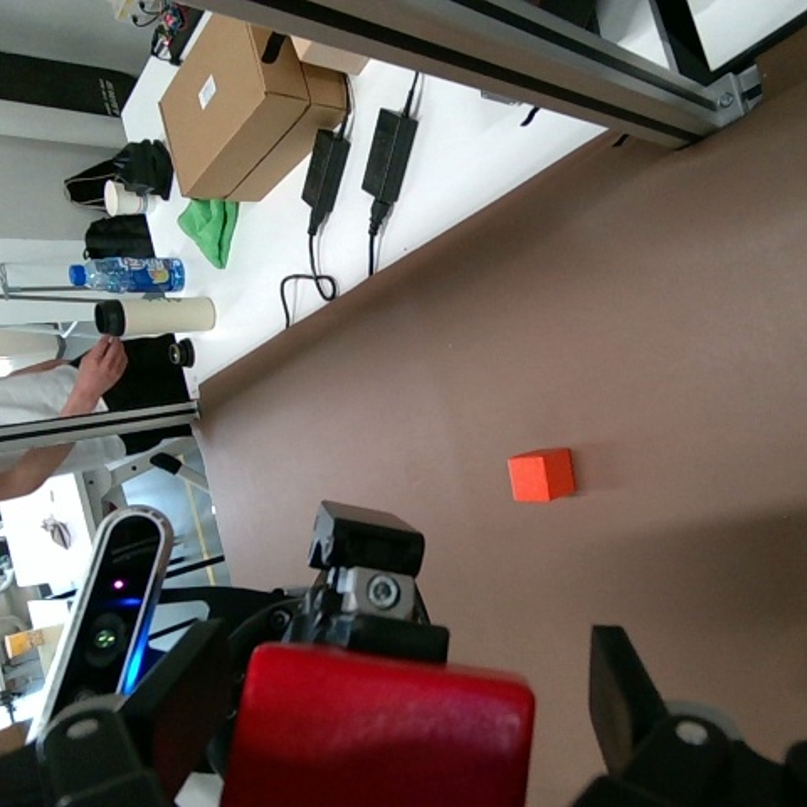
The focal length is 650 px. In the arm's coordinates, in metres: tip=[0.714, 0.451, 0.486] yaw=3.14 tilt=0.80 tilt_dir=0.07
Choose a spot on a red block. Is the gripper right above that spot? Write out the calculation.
Red block: pixel (379, 740)
Going straight down, the gripper lands at: (415, 643)
Offset right in the picture ≈ 0.014 m (measured parallel to the ground, though from here the point appears left of the landing spot)
Offset up in the picture ≈ -0.008 m
Picture right, in the arm's axes = (cos(yaw), sin(yaw)) = (cos(3.14), sin(3.14)) = (-1.000, 0.002)
Picture up, in the arm's axes = (-sin(yaw), cos(yaw)) = (-0.002, -1.000)
Move = offset right · picture right + offset up · picture up = 0.014 · (-1.000, 0.002) + (-0.008) · (-0.002, -1.000) = (-0.014, 0.008) m
New position = tip + move = (0.714, 0.451) + (-0.014, 0.008) = (0.700, 0.459) m
Length of the move = √((-0.014)² + 0.008²) = 0.016 m
Lined up (within 0.02 m)? 0.016 < 0.02, so yes
